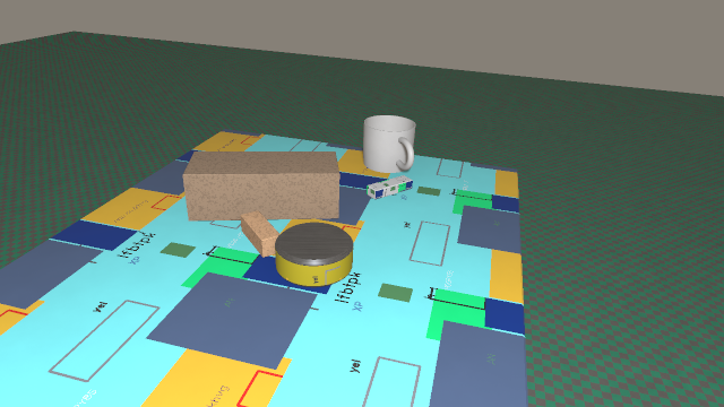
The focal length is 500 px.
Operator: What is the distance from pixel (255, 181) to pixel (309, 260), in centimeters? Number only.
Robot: 16.0
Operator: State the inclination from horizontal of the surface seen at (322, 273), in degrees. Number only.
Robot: 90
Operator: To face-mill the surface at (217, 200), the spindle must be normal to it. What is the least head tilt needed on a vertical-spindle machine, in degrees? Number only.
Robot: 90
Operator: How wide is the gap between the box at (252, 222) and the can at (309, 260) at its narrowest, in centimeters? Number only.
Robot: 0.5
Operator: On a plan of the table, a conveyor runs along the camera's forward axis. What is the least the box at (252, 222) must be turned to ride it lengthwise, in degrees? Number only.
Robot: 34
